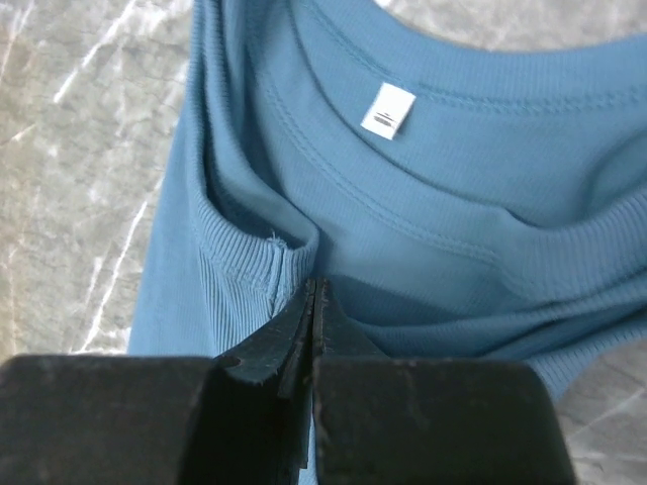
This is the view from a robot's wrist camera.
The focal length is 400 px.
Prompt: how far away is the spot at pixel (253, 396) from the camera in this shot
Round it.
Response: The depth is 4 cm.

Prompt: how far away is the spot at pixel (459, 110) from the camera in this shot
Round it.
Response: The depth is 13 cm.

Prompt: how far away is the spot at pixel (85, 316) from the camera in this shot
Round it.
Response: The depth is 23 cm.

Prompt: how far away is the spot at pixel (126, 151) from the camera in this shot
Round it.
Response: The depth is 19 cm.

